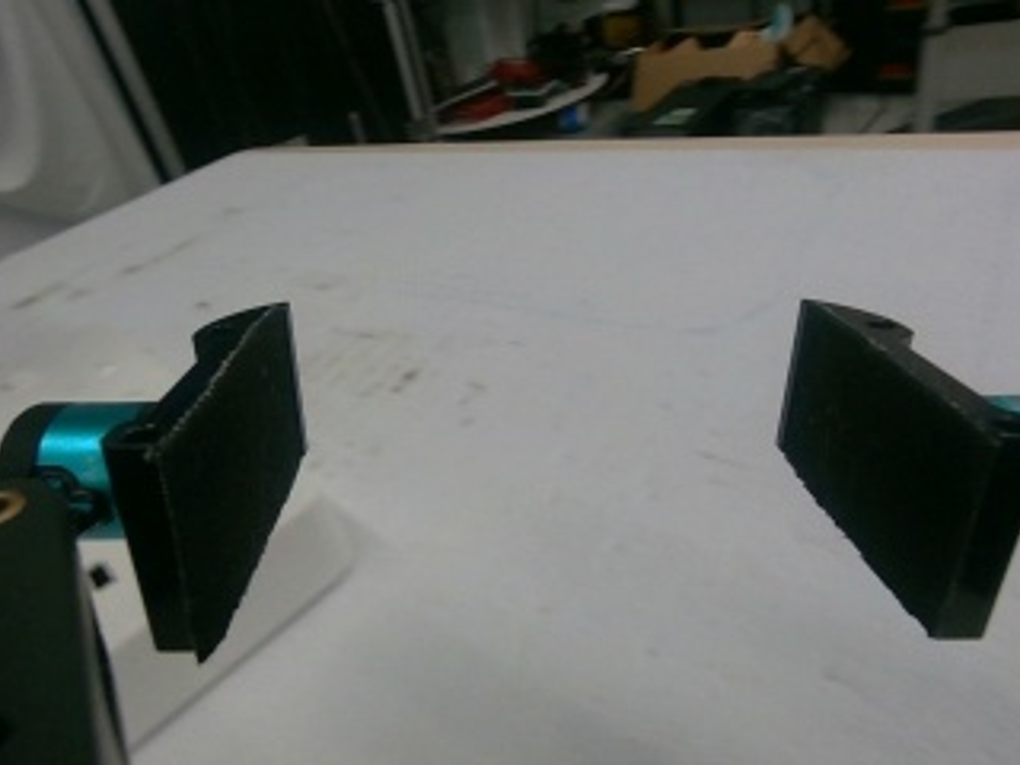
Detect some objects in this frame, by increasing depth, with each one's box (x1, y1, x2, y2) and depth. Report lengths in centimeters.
1. cardboard box: [781, 16, 851, 70]; 227.5 cm
2. cardboard box: [631, 32, 781, 112]; 243.6 cm

